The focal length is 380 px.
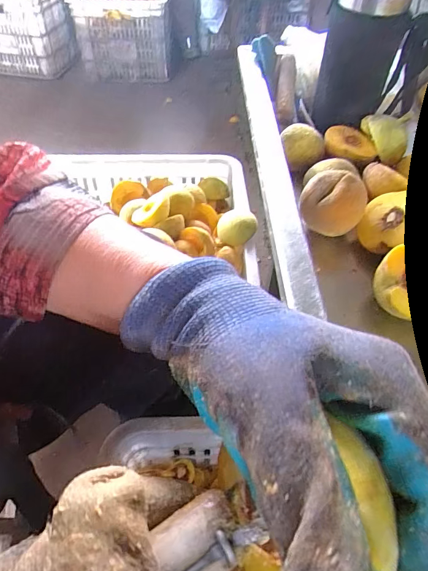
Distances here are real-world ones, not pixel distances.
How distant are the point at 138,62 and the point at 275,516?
1718 millimetres

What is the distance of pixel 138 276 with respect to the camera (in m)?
0.16

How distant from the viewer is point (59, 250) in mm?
174

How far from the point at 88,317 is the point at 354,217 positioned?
0.926ft

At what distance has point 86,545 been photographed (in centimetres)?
9.6

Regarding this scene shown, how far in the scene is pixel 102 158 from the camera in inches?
28.37

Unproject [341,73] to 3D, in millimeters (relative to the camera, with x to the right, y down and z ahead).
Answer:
(153, -255, 460)

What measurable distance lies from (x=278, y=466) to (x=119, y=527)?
4.6 cm

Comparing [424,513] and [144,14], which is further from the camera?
[144,14]

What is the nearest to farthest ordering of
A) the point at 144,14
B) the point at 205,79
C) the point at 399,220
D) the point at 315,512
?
1. the point at 315,512
2. the point at 399,220
3. the point at 144,14
4. the point at 205,79

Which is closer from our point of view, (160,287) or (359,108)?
(160,287)

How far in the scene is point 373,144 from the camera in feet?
1.50

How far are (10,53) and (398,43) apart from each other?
1.58 m

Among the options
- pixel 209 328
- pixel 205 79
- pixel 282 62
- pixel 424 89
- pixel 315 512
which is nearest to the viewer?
pixel 315 512

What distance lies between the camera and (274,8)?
150.2 cm

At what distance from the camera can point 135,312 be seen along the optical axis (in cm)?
15.8

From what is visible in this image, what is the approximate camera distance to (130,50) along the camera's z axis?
1.46 meters

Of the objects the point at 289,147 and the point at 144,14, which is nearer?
the point at 289,147

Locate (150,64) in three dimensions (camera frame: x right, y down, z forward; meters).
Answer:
(-0.252, -0.877, 1.517)

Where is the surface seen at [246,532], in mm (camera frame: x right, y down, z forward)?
(10, 72, 112)

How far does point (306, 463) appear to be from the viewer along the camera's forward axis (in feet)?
0.31

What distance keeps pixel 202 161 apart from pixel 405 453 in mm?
680

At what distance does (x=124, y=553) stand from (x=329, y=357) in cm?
7.8
